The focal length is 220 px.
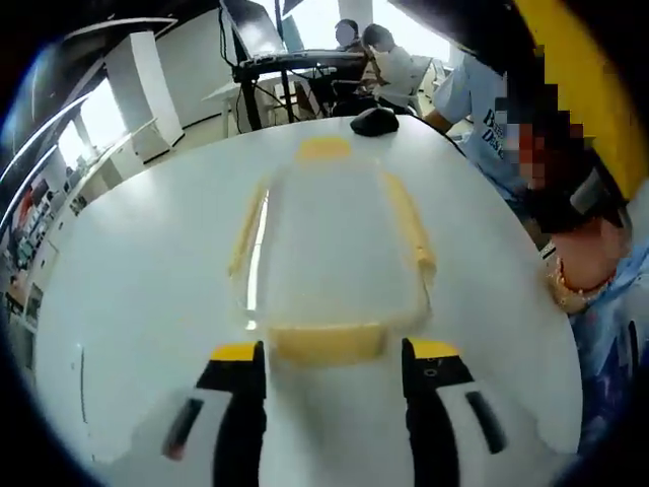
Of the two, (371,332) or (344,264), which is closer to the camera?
(371,332)

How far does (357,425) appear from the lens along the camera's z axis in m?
0.087

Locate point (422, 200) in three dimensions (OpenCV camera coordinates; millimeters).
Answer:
(93, -42, 200)

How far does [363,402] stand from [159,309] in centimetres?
18.0

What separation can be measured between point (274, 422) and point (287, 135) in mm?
385

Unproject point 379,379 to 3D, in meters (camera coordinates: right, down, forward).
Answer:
(0.029, 0.079, 0.104)

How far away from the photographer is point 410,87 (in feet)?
3.699

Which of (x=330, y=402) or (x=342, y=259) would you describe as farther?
(x=342, y=259)

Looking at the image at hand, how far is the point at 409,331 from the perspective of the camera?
0.398 feet

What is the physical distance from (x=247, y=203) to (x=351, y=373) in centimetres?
19.3

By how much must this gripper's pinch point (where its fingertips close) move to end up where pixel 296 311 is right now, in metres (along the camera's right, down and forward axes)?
(-0.020, -0.004, 0.014)

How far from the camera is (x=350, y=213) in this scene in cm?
19.5

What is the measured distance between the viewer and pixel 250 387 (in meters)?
0.066

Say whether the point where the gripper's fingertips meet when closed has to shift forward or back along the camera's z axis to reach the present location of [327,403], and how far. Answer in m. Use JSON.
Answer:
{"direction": "back", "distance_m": 0.027}

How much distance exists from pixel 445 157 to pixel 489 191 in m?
0.082

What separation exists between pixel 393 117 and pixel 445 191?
0.191m

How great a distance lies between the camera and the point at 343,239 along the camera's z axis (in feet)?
0.576

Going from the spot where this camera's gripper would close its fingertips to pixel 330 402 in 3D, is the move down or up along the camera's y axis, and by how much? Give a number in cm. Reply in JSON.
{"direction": "down", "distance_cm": 4.1}

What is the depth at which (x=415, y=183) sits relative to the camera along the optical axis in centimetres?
21.9

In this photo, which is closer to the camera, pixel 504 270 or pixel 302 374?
pixel 302 374

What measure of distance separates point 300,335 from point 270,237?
9.1 cm

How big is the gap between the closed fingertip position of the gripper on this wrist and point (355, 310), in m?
0.023

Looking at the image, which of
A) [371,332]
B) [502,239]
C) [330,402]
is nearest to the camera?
[330,402]

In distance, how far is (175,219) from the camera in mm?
218

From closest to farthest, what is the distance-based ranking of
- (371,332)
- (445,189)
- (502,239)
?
(371,332)
(502,239)
(445,189)

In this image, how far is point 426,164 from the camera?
0.243m

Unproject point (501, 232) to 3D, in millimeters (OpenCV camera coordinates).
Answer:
(168, -9, 162)
